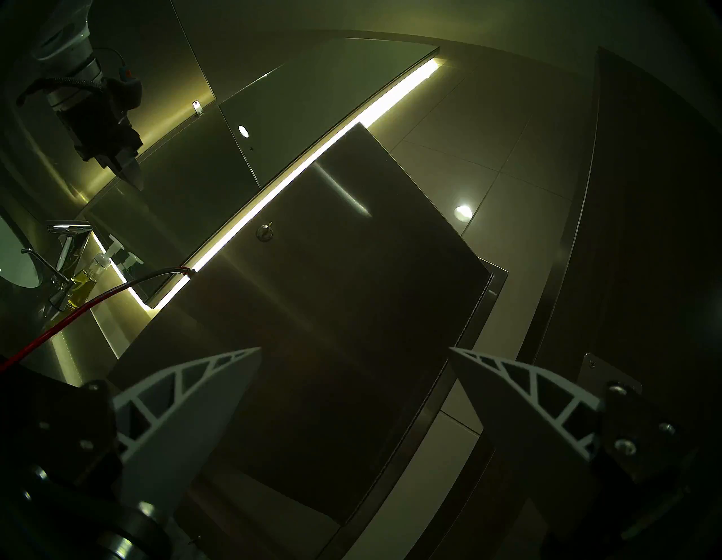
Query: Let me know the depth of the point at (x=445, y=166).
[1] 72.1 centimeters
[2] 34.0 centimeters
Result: 1
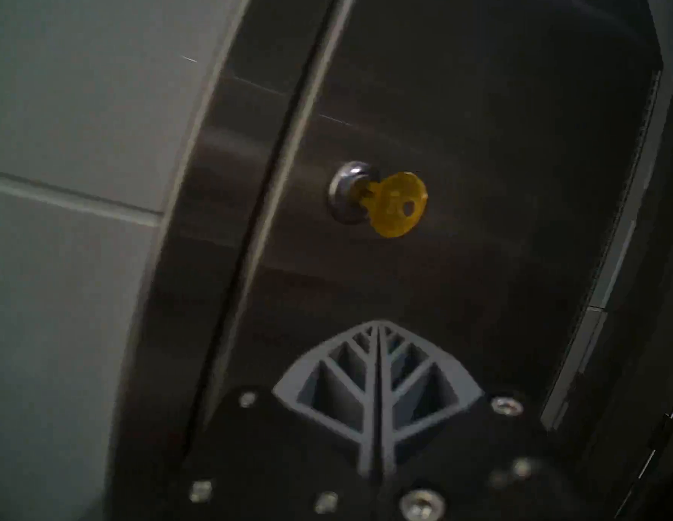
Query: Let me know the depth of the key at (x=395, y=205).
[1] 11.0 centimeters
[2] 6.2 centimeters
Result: 1
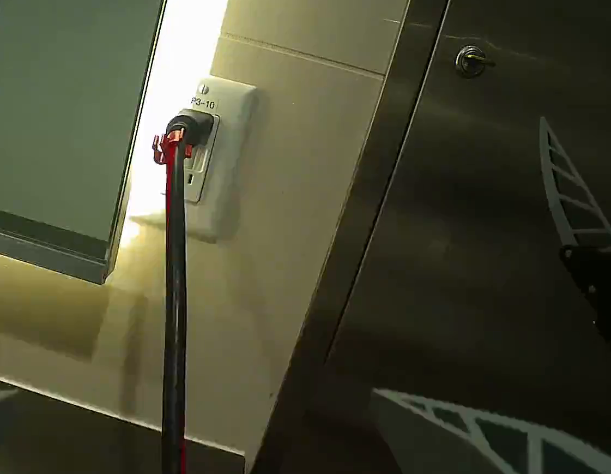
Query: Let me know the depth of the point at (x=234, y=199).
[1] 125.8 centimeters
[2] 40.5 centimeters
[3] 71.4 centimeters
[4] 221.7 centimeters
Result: 2
